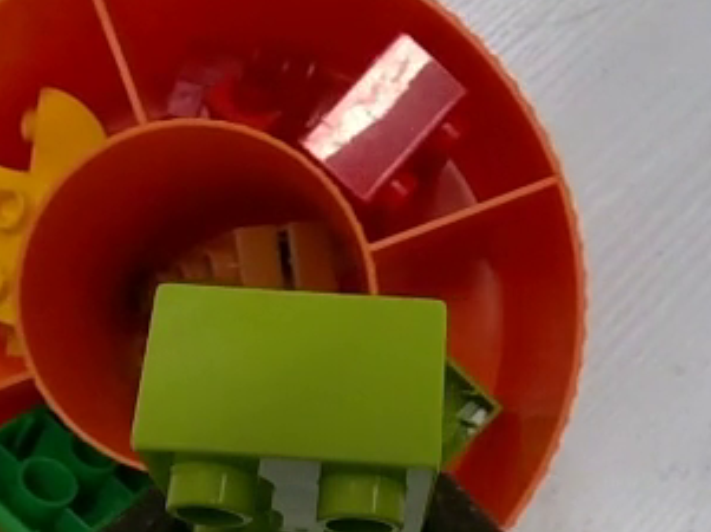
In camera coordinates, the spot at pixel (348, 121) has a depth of 18.9 cm.
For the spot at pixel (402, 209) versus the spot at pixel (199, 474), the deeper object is the spot at pixel (402, 209).
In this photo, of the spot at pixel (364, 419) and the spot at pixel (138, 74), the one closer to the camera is the spot at pixel (364, 419).
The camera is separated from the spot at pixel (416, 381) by 9.2 cm.
